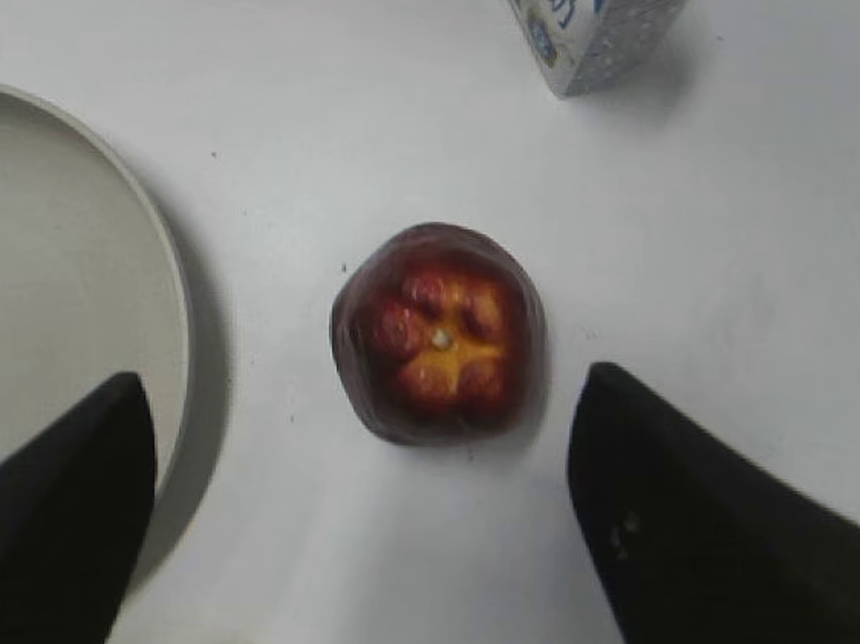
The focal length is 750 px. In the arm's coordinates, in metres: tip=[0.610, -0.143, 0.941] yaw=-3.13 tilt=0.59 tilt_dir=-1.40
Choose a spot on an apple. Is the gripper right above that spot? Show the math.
Apple: at (443, 334)
Going straight down, the gripper lands at: (392, 416)
Error right in the image ≈ 0.014 m
Error up in the image ≈ 0.022 m
Image right, in the arm's axes = (cos(yaw), sin(yaw)) = (cos(-3.13), sin(-3.13)) = (-1.000, -0.012)
Image up, in the arm's axes = (-sin(yaw), cos(yaw)) = (0.012, -1.000)
Move = error right × image right + error up × image up = 0.014 × (-1.000, -0.012) + 0.022 × (0.012, -1.000) = (-0.014, -0.022) m
Goal = tip + move = (0.610, -0.143) + (-0.014, -0.022) = (0.596, -0.165) m
Distance to move = √((-0.014)² + (-0.022)²) = 0.026 m
Lined up (within 0.02 m)? 0.026 ≥ 0.02, so no
